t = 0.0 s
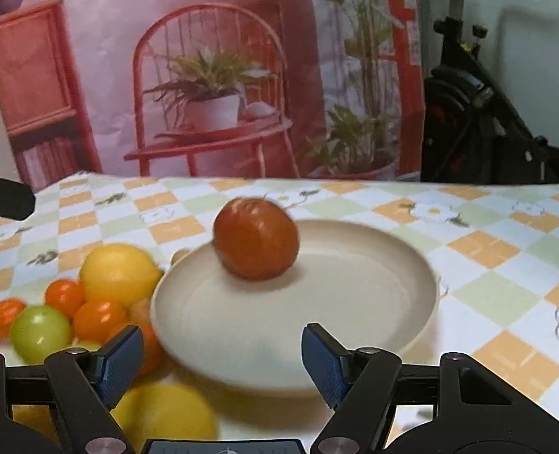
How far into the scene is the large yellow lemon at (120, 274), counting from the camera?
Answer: 26.6 cm
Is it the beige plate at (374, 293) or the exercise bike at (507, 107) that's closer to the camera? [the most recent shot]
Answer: the beige plate
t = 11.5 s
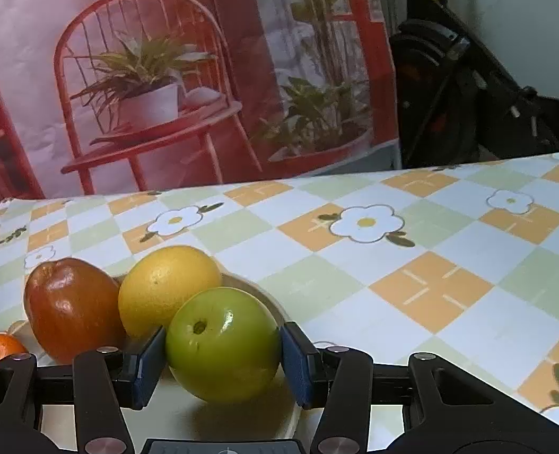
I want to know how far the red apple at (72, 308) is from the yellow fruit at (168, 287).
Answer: 5.6 cm
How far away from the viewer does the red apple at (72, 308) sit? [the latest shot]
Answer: 18.1 cm
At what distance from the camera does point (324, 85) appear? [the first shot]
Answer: 107.7 cm
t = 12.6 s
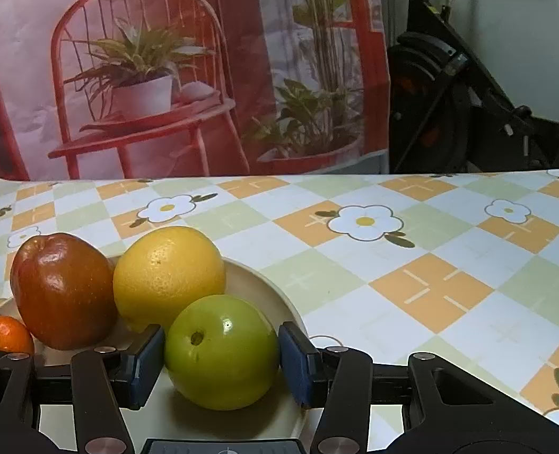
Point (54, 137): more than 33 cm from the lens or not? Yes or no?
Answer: yes
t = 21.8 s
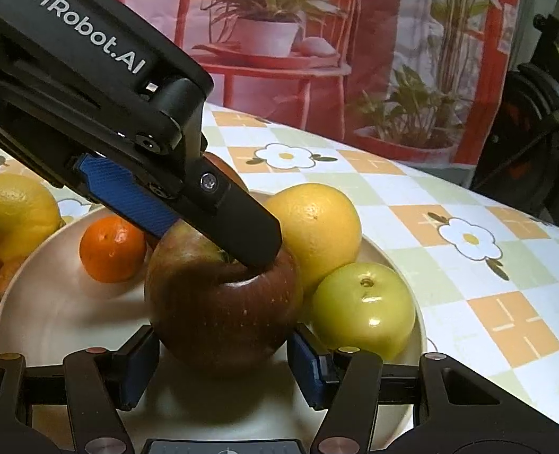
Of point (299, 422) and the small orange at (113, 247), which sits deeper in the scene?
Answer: the small orange at (113, 247)
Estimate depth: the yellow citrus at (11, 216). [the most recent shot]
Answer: 17.7 cm
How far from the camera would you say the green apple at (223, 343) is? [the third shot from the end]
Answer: 11.9 cm
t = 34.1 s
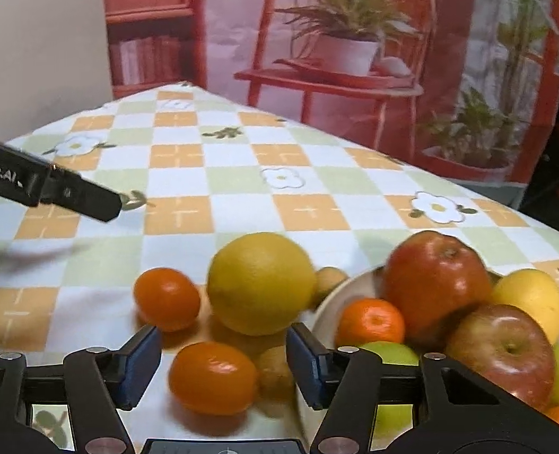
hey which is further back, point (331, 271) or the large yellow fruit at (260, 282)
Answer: point (331, 271)
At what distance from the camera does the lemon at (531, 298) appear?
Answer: 18.8 cm
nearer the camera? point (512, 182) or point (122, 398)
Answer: point (122, 398)
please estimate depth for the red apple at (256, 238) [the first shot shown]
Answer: 28.7 cm
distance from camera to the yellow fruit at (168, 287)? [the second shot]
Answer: 18.0 cm
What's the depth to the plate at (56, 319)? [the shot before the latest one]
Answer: 16.9 cm
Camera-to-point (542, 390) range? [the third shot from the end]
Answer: 13.9 cm
